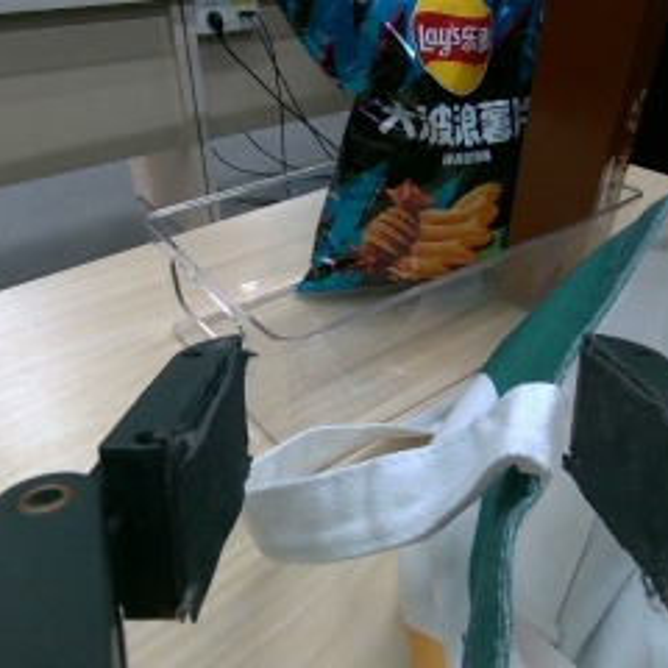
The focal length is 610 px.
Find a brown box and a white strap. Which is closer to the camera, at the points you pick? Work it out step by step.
Brown box: at (599, 34), depth ≈ 30.7 cm
White strap: at (396, 510), depth ≈ 12.5 cm
Comparison: 12.5 < 30.7
Closer to the camera: white strap
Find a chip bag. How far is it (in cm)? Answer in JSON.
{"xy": [427, 59], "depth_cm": 31.8}
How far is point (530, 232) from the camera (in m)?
0.384
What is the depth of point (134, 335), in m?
0.450
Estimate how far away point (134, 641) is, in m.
0.253
